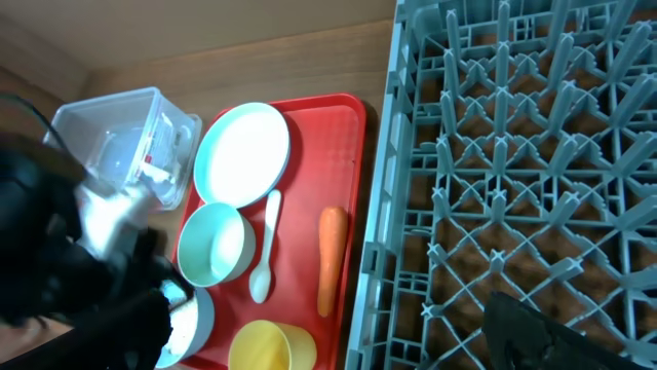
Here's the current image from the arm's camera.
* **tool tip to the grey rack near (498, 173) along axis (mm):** 260
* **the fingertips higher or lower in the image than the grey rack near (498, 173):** lower
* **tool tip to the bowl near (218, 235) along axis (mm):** 348
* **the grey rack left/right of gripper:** right
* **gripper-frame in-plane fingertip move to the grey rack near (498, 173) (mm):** right: 185, then down: 66
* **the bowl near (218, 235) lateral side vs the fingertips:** left
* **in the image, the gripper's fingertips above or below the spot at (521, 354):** above
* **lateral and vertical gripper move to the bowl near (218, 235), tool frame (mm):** left: 163, then down: 206
